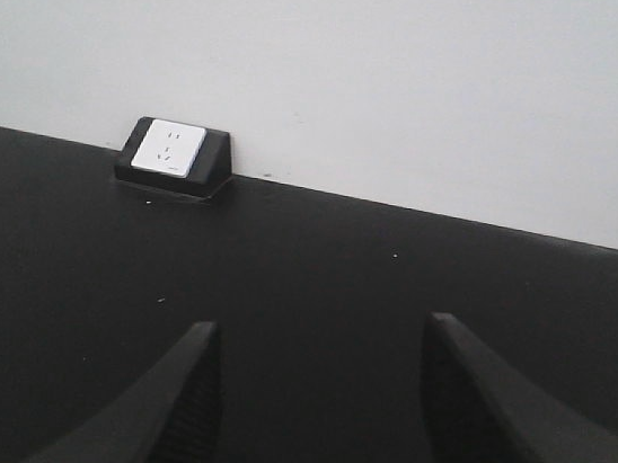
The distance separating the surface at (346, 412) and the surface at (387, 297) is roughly 16.9 cm.
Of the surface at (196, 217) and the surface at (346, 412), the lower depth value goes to the surface at (346, 412).
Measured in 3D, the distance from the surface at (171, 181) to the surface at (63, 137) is 27.3 cm.
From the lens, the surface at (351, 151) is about 78.9 cm away.
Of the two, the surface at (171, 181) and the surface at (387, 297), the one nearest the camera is the surface at (387, 297).
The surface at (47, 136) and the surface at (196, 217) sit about 37.4 cm from each other.
